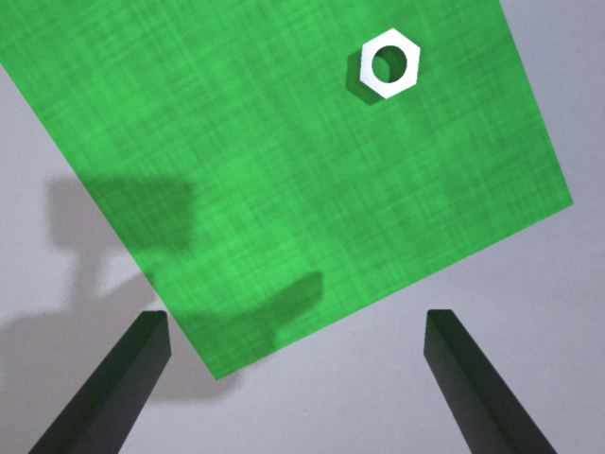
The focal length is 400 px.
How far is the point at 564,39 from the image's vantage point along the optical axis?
19.3 centimetres

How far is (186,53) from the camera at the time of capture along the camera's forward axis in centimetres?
19.0

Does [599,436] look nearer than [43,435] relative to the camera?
No

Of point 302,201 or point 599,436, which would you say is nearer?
point 302,201

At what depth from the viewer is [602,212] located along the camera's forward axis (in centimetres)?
21.4

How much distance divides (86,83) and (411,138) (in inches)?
6.34

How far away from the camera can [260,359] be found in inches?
9.13

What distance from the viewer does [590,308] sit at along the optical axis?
0.749ft

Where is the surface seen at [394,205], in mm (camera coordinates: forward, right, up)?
(210, 48, 11)

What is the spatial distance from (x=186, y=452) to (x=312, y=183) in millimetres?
184

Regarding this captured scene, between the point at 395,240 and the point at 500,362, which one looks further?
the point at 500,362

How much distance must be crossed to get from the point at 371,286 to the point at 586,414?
162 millimetres

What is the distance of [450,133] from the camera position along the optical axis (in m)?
0.201

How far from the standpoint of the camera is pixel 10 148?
200 millimetres

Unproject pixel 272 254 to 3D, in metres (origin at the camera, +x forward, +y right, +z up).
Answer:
(0.215, -0.016, -0.015)

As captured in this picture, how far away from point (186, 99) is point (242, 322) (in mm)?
121

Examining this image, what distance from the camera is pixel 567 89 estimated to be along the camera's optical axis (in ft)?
0.651

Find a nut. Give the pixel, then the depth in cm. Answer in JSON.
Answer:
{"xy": [404, 58], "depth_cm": 18.3}
